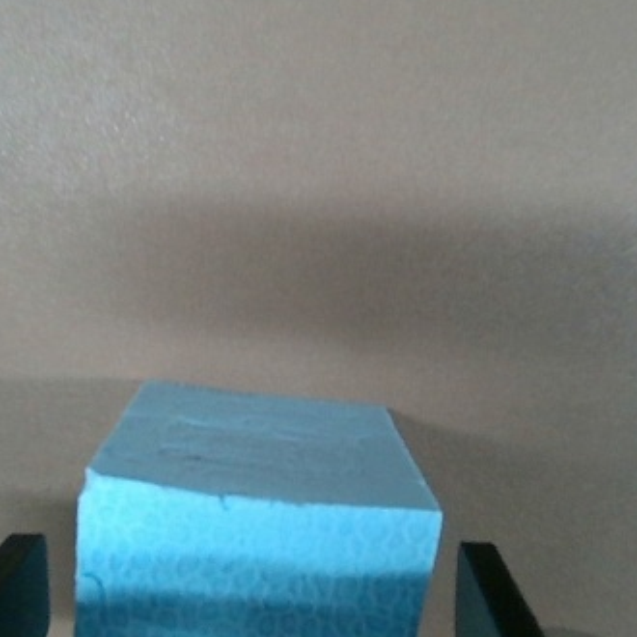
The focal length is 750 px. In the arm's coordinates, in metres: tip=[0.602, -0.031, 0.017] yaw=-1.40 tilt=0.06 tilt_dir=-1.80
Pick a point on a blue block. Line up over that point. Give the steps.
Blue block: at (257, 607)
Spot straight below the gripper: (252, 590)
Offset right in the picture ≈ 0.001 m
Offset up in the picture ≈ 0.020 m, ignoring height (the point only appears below the landing spot because of the viewpoint)
Picture right, in the arm's axes = (cos(yaw), sin(yaw)) = (cos(-1.40), sin(-1.40)) = (0.170, -0.985)
Picture up, in the arm's axes = (-sin(yaw), cos(yaw)) = (0.985, 0.170)
Move = offset right · picture right + offset up · picture up = 0.001 · (0.170, -0.985) + 0.020 · (0.985, 0.170) = (0.020, 0.002) m
Target = tip + move = (0.602, -0.031) + (0.020, 0.002) = (0.622, -0.029) m
Distance to move = √(0.020² + 0.002²) = 0.02010 m
Lined up to begin with (within 0.02 m)? 0.02010 ≥ 0.02, so no
